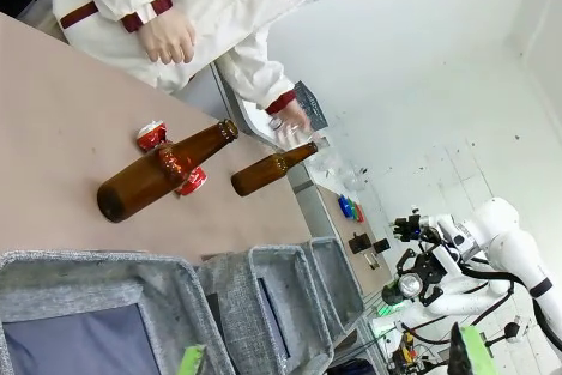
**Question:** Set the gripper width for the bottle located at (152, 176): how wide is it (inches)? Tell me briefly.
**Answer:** The real width of the bottle located at (152, 176) is roughly 2.1 inches.

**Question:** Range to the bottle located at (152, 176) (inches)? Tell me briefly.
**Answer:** The distance between the lens and the bottle located at (152, 176) is 18.5 inches.

